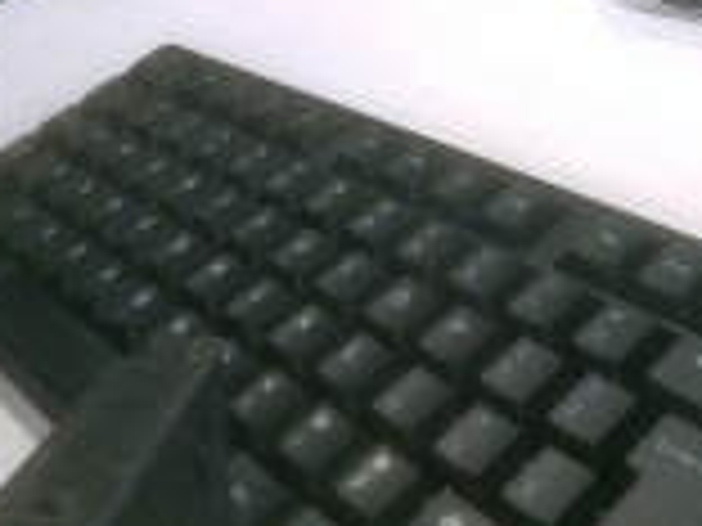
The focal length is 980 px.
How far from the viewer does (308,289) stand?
246mm

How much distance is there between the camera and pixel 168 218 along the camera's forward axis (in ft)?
0.937

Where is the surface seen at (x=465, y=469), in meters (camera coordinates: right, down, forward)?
(0.022, 0.040, 0.184)

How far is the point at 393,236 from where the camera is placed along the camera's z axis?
0.248m

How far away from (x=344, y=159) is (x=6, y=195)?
0.118m

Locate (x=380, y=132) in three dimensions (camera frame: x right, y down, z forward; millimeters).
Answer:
(9, -37, 283)

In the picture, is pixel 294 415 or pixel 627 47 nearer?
pixel 294 415

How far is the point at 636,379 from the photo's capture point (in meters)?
0.193

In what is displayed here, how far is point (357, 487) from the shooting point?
7.47 inches

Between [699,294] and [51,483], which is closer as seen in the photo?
[51,483]

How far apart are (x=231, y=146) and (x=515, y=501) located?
16.4 centimetres

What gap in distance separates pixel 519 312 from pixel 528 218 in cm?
3.3

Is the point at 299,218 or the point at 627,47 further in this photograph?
the point at 627,47

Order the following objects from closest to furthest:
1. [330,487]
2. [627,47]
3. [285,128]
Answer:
[330,487] < [285,128] < [627,47]

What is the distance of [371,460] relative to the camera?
0.194m

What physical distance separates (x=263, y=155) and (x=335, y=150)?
0.070 feet

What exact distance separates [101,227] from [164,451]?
0.721 feet

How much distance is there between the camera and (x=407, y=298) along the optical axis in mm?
227

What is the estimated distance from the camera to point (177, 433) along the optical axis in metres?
0.085

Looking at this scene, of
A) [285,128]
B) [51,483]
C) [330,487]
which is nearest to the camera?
[51,483]

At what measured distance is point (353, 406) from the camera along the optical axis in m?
0.210

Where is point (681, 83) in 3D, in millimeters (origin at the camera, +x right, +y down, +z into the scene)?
(104, -56, 303)

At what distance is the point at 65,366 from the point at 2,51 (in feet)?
0.888
